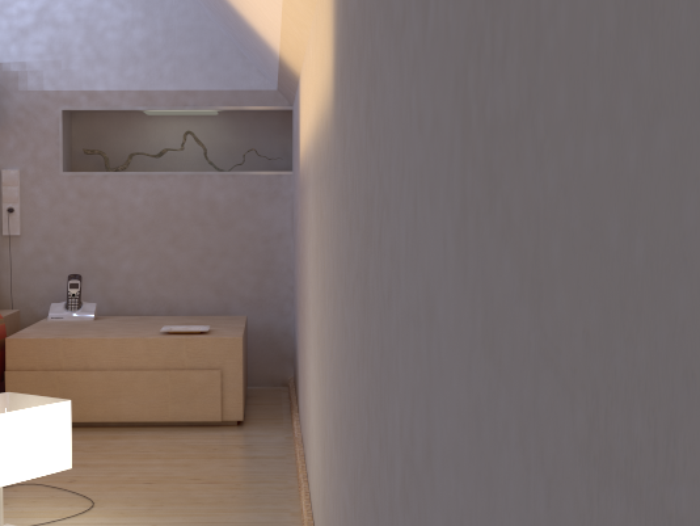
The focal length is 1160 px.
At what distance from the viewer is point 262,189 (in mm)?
5108

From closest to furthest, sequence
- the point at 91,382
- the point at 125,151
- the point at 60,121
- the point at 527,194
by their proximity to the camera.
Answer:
the point at 527,194, the point at 91,382, the point at 60,121, the point at 125,151

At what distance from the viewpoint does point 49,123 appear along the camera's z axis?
198 inches

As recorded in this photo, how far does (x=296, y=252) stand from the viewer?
14.6ft

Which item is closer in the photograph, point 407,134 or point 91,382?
point 407,134

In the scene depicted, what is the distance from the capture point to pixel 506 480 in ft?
1.66

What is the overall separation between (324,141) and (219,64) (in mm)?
3013

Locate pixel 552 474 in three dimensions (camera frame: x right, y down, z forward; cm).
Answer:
(7, 8, 43)

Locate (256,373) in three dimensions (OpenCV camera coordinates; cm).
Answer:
(-42, 49, 514)

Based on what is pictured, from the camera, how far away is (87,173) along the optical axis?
5.05 m

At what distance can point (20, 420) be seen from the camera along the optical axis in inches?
104

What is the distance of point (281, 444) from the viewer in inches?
154

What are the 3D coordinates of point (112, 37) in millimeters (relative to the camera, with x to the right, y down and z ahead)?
(-1039, -985, 5030)

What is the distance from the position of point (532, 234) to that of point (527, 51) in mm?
72

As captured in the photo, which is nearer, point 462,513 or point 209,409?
point 462,513

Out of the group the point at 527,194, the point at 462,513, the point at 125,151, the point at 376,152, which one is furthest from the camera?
the point at 125,151

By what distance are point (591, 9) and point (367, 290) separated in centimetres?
86

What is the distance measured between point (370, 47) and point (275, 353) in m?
4.03

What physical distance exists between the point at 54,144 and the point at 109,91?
34cm

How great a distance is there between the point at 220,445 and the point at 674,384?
12.0ft

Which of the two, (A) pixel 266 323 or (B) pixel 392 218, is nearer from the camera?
(B) pixel 392 218

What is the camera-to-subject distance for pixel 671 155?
300 mm

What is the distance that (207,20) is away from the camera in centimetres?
506
